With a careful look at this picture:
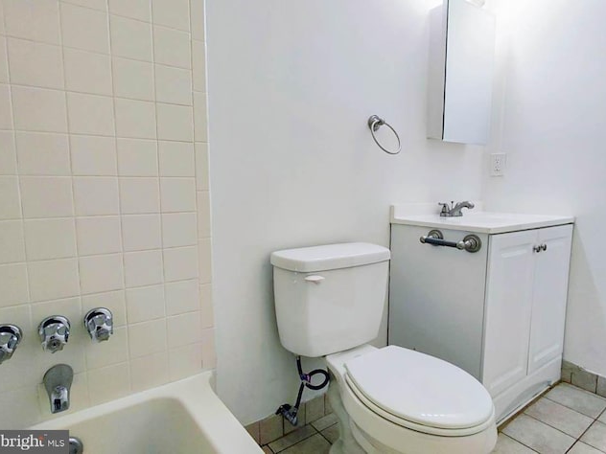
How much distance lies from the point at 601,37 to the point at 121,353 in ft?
7.52

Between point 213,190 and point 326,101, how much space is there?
0.60 metres

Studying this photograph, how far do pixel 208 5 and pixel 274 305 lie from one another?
1.05 meters

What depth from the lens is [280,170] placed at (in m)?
1.39

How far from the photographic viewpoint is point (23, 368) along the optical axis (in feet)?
2.81

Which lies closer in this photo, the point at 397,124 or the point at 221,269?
the point at 221,269

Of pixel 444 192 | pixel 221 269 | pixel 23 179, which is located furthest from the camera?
pixel 444 192

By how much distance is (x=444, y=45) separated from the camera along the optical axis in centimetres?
175

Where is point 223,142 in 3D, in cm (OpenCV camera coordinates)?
(-27, -29, 124)

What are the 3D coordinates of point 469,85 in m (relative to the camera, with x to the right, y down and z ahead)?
(0.84, -0.71, 1.86)

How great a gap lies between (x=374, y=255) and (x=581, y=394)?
1330 millimetres

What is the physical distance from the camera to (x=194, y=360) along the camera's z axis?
1.08 metres

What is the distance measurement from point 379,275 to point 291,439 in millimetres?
748

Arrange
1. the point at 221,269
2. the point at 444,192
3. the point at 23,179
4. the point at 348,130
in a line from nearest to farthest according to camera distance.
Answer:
the point at 23,179 < the point at 221,269 < the point at 348,130 < the point at 444,192

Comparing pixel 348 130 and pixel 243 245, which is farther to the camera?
pixel 348 130

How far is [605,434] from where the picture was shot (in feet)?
4.86

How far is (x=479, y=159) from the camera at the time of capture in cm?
212

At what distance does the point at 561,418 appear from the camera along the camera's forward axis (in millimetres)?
1594

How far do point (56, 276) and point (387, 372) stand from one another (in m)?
0.94

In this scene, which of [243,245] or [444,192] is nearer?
[243,245]

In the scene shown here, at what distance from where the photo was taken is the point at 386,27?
5.37 feet

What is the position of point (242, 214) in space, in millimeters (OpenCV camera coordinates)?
(-215, -46, 1308)

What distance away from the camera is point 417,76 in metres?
1.78
